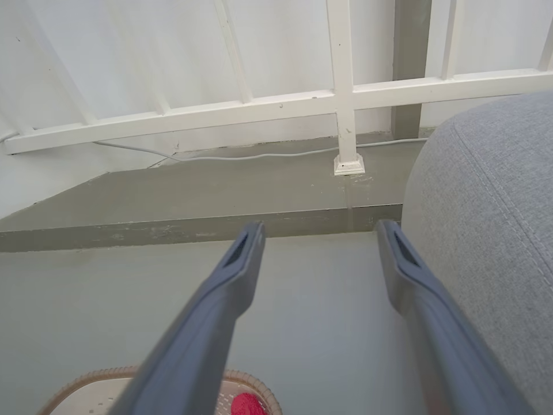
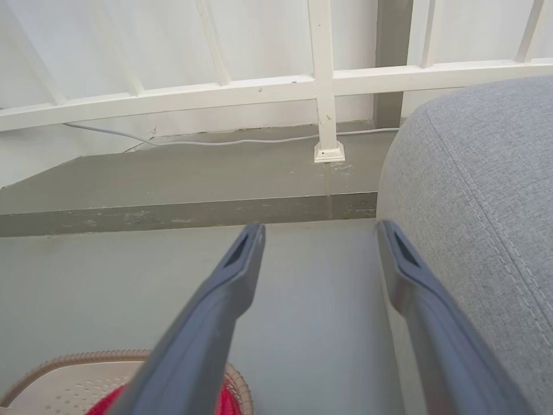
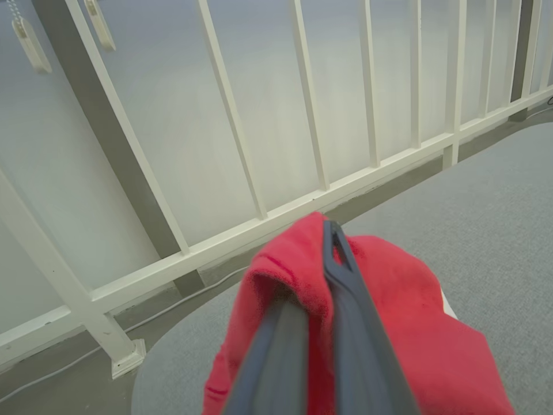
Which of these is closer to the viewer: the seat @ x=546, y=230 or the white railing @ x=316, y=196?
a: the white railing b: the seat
b
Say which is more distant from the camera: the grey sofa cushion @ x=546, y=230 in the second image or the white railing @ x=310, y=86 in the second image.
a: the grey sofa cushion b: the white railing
b
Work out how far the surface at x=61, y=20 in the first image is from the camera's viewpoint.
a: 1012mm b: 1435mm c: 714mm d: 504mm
c
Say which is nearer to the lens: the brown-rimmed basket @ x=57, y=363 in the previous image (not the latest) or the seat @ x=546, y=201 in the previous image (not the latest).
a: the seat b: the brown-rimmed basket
a
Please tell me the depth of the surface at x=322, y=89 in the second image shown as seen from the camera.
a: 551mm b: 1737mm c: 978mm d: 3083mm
a
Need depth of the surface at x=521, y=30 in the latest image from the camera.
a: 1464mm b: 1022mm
b
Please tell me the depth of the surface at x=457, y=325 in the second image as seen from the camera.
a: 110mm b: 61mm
b
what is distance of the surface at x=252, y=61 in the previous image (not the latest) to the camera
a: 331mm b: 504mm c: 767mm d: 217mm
c
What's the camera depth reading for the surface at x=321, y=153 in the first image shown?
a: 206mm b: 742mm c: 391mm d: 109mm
b
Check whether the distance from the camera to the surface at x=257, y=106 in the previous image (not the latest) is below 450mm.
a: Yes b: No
b
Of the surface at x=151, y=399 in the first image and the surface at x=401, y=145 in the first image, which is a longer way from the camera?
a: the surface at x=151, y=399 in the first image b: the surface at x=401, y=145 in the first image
b
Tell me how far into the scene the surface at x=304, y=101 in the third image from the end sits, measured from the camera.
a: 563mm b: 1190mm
a
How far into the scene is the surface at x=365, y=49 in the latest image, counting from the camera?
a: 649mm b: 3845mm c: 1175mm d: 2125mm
a
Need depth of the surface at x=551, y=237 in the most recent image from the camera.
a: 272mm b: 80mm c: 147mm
a
